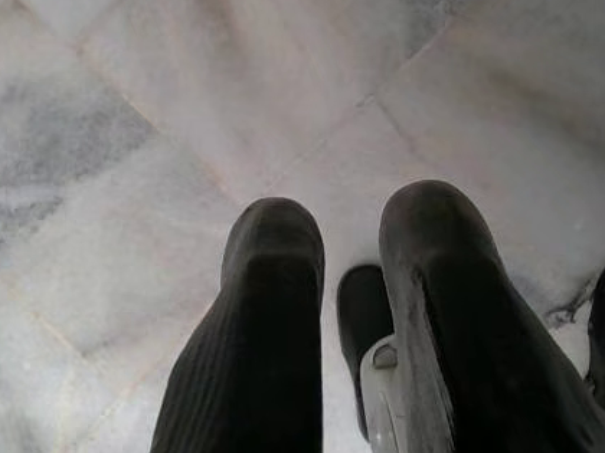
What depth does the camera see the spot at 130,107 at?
I'd estimate 65.7 centimetres.

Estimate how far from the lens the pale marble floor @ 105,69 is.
It's about 65.8 centimetres away.

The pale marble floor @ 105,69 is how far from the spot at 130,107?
I get 5.1 centimetres.

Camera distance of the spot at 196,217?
The depth is 65.6 centimetres.

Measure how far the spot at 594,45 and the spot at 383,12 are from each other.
Around 23.0 centimetres, point to point.

